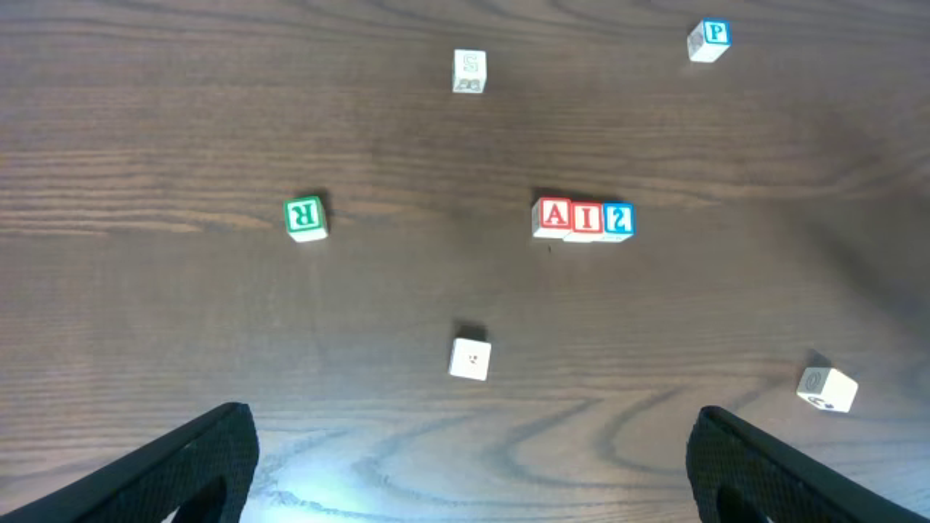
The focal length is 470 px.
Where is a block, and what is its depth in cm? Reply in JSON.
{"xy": [829, 387], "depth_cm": 43.1}
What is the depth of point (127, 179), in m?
0.42
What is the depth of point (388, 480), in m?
0.40
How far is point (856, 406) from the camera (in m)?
0.46
